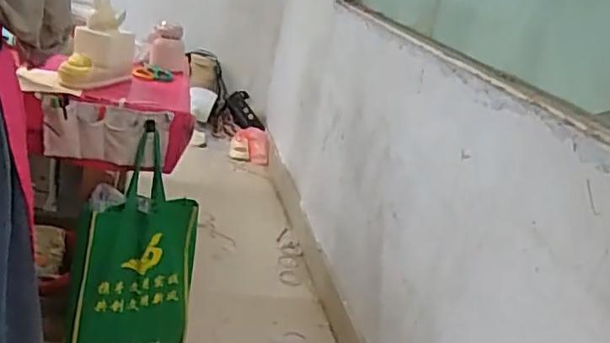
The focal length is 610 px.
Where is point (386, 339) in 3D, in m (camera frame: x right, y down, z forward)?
(0.224, 0.462, 1.697)

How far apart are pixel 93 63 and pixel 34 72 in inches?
5.29

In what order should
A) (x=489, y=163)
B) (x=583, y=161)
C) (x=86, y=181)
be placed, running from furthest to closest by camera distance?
(x=86, y=181) → (x=489, y=163) → (x=583, y=161)

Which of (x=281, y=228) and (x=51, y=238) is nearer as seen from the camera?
(x=51, y=238)

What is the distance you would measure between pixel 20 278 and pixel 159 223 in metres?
0.349

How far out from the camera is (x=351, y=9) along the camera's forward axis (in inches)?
96.03

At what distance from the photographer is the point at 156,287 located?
1.482 metres

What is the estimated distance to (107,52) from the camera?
149.2 centimetres

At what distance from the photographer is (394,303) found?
1.686 metres

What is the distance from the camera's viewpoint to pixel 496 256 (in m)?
1.228

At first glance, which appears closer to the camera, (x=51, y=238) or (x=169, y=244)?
(x=169, y=244)

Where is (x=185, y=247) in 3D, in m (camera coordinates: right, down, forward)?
(-0.296, 0.188, 1.519)

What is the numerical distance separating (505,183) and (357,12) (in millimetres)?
1337

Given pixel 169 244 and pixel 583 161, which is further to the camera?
pixel 169 244

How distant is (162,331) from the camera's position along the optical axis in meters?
1.513

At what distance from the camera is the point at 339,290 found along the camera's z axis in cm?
202.4

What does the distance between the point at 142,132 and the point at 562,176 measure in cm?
87.4

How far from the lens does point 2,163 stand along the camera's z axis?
1024 mm

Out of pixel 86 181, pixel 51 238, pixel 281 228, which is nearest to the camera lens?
pixel 86 181

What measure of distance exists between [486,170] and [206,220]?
5.298ft

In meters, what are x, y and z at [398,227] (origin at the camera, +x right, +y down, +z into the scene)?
(0.269, 0.161, 1.780)

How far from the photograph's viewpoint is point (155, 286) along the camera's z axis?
1.480m

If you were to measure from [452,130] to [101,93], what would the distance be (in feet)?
2.813
